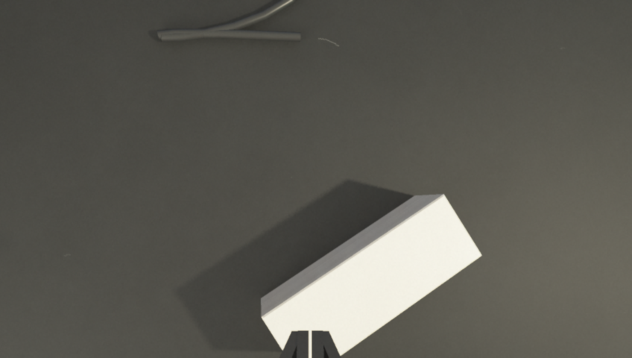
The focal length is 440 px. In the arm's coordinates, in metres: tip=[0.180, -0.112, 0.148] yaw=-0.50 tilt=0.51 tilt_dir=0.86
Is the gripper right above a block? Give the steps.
Block: at (373, 274)
Going straight down, the gripper lands at: (285, 273)
Gap right in the image ≈ 0.037 m
Gap up in the image ≈ 0.004 m
Image right, in the arm's axes = (cos(yaw), sin(yaw)) = (cos(-0.50), sin(-0.50)) = (0.878, -0.479)
Image up, in the arm's axes = (-sin(yaw), cos(yaw)) = (0.479, 0.878)
Move = gap right · image right + gap up · image up = 0.037 · (0.878, -0.479) + 0.004 · (0.479, 0.878) = (0.034, -0.014) m
Goal = tip + move = (0.180, -0.112) + (0.034, -0.014) = (0.214, -0.126) m
Distance to move = √(0.034² + (-0.014)²) = 0.037 m
Lined up (within 0.02 m)? 0.037 ≥ 0.02, so no
